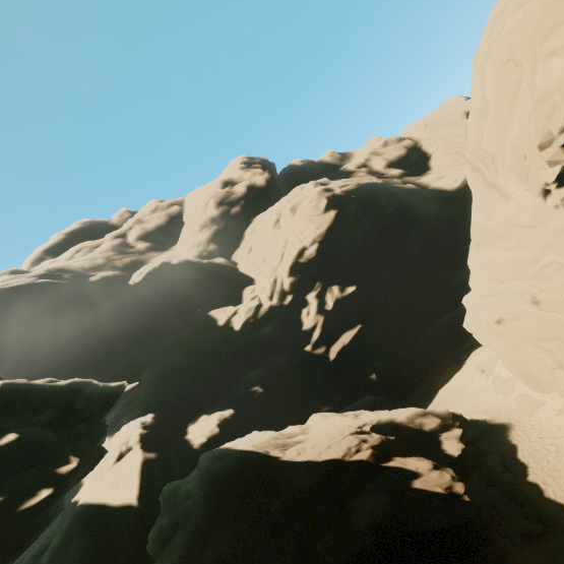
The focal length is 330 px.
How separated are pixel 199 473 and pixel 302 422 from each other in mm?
25163

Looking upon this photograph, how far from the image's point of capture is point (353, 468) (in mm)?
16858

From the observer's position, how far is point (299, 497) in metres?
16.7

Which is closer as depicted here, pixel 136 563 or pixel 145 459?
pixel 136 563

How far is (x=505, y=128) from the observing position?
20.9 m

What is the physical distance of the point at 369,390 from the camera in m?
45.7

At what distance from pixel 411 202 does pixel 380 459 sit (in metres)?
55.1

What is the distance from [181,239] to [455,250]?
5909 centimetres

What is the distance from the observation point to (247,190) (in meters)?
78.0

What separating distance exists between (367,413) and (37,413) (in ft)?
69.1

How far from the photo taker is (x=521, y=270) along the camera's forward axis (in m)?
23.7

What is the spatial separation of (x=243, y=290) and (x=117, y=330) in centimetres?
2411

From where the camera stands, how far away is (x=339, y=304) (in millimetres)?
52628

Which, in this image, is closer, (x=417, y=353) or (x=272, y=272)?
(x=417, y=353)

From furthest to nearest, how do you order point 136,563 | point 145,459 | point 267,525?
point 145,459
point 136,563
point 267,525

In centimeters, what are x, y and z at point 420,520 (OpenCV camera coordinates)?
(562, 963, 1337)

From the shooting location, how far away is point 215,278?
65509 millimetres

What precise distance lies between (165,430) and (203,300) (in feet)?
84.0

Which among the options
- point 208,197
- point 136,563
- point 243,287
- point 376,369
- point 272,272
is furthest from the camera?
point 208,197

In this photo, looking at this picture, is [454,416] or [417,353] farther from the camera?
[417,353]

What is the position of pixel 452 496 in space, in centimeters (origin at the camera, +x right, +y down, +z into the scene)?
(755, 940, 1444)

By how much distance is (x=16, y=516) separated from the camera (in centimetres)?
961

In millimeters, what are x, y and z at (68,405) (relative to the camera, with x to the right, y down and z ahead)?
(-9271, 5355, 14727)
